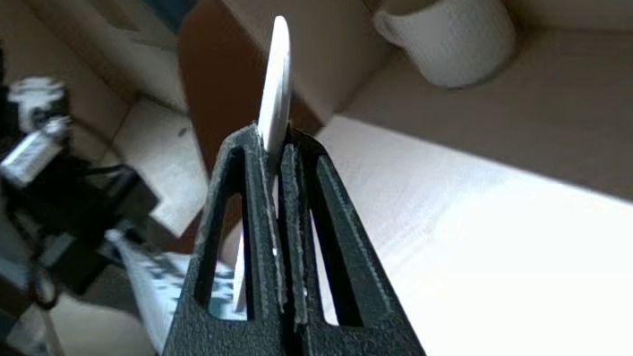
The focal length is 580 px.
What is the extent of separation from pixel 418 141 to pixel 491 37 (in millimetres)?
109

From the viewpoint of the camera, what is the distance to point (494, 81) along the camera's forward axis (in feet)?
1.750

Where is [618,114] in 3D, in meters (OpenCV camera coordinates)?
(0.209, -0.046, 0.446)

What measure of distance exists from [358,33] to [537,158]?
0.903ft

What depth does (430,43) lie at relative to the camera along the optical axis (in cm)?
53.2

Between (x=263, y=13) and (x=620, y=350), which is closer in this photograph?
(x=620, y=350)

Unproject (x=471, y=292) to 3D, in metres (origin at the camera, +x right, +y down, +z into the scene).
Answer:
(0.100, 0.077, 0.411)

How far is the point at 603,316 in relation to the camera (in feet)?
1.184

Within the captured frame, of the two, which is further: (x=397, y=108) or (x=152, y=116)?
(x=152, y=116)

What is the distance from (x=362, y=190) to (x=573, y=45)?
0.683ft

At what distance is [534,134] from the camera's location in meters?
0.474

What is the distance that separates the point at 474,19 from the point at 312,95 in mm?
191

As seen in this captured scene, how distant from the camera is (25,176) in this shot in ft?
1.352

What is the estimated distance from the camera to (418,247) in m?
0.457

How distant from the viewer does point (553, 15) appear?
52.7 centimetres

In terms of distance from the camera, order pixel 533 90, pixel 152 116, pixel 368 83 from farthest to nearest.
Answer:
pixel 152 116 > pixel 368 83 > pixel 533 90

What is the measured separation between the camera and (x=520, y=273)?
0.403 metres

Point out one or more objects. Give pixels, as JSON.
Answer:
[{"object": "comb", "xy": [277, 74]}]
